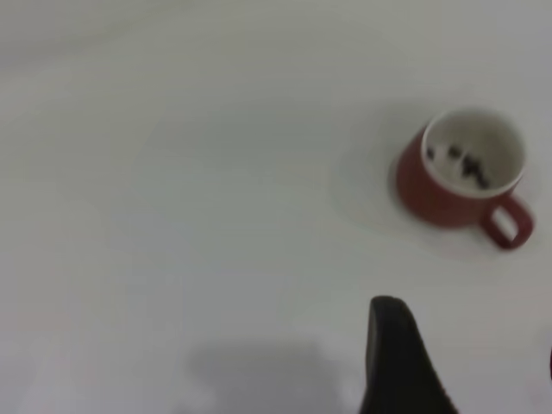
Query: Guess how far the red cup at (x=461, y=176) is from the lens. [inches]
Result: Maybe 18.3 in.
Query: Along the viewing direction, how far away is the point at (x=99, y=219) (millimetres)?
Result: About 492 mm.
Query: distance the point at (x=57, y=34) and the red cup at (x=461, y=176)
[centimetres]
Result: It's about 42.6 cm.
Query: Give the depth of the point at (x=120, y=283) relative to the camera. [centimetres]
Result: Close to 47.3 cm.
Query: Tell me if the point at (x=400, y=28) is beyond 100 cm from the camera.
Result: no
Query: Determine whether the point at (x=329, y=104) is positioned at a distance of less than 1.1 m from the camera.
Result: yes
